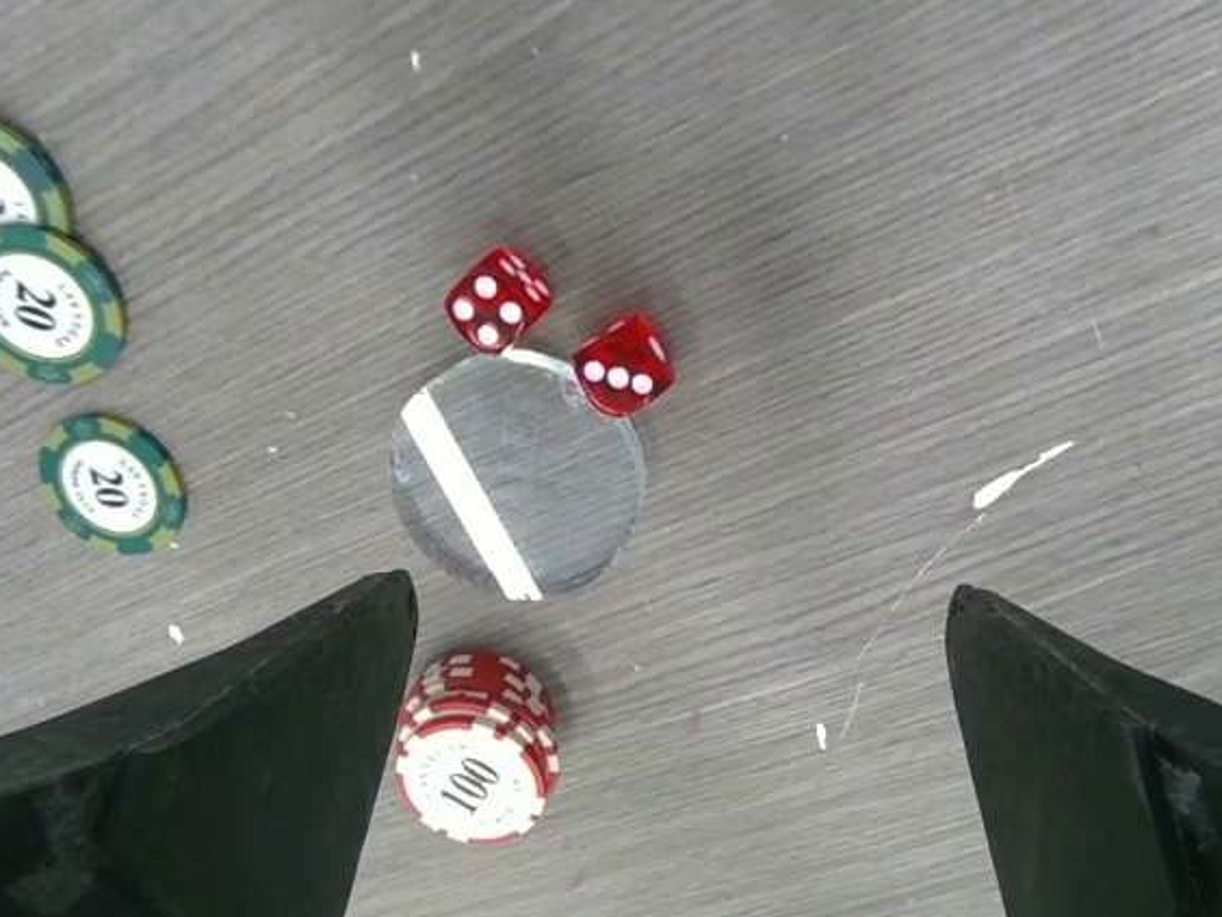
the dice at (499, 302) - width ... 0.021 m.
measured depth of the green-rimmed chip at (40, 302) ... 0.226 m.
camera-to-dice at (499, 302) distance ... 0.202 m.
